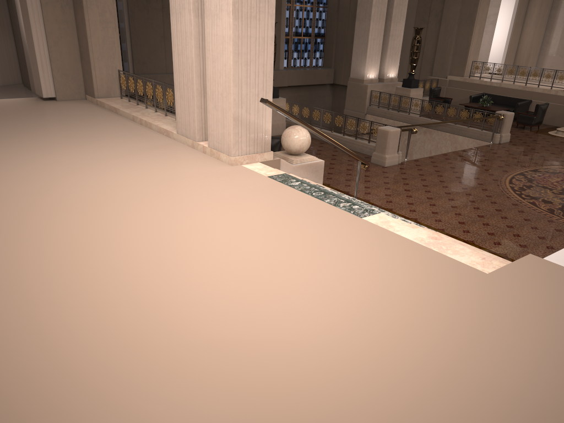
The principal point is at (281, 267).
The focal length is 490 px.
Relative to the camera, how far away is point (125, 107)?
10157 millimetres

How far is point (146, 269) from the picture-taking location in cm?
417

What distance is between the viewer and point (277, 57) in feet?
72.5

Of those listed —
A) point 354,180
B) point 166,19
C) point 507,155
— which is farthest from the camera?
point 166,19

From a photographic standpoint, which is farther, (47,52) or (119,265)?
(47,52)

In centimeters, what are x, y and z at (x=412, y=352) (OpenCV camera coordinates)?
(88, 58, 328)

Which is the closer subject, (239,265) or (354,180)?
(239,265)

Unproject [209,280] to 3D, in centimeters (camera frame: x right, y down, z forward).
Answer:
(-60, 11, 404)

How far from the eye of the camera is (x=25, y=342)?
3198 millimetres

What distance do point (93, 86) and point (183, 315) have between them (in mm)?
9276

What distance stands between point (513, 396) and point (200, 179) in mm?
4733

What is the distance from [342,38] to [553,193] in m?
16.7

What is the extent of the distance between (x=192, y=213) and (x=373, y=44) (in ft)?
44.9

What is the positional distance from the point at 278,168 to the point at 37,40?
6.87m

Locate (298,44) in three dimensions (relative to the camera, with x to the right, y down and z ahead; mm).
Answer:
(806, -10668, 23285)

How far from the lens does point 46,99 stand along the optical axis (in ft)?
37.2

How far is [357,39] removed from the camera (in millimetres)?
16574

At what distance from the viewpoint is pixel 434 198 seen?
30.1ft

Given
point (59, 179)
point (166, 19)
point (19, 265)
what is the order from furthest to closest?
point (166, 19), point (59, 179), point (19, 265)

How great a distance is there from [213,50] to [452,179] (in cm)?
596

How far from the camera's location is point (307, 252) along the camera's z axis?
15.1 ft

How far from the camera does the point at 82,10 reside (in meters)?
10.3
